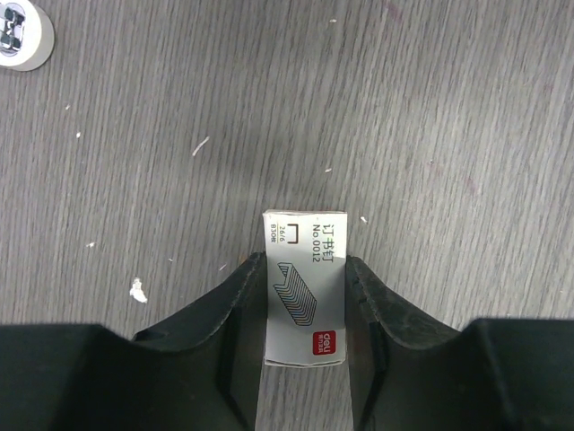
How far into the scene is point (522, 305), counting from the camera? Approx. 5.7 inches
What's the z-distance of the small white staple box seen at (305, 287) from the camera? Approx. 5.4 inches
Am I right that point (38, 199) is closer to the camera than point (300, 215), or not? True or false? False
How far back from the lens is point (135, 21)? Approx. 6.1 inches
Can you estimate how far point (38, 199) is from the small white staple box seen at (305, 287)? Approx. 4.6 inches
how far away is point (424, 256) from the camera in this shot Approx. 5.8 inches
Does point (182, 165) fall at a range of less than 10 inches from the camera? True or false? True
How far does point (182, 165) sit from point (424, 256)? Approx. 4.0 inches
